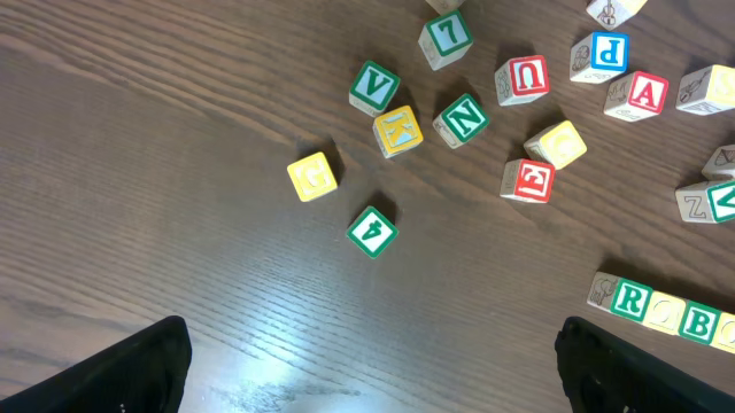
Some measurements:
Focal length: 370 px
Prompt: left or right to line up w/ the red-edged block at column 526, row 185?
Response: Right.

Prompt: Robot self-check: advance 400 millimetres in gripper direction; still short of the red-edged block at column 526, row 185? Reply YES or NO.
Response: NO.

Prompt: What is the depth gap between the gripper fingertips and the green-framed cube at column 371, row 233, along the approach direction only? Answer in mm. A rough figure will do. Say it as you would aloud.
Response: One hundred seventy-nine millimetres.

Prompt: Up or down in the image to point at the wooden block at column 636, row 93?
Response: Up.

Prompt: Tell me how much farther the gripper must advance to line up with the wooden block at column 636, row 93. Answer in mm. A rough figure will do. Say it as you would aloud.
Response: Two hundred thirty-seven millimetres.

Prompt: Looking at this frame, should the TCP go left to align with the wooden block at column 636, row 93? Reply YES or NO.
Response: NO.

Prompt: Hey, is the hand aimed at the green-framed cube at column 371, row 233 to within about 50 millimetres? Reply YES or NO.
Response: NO.

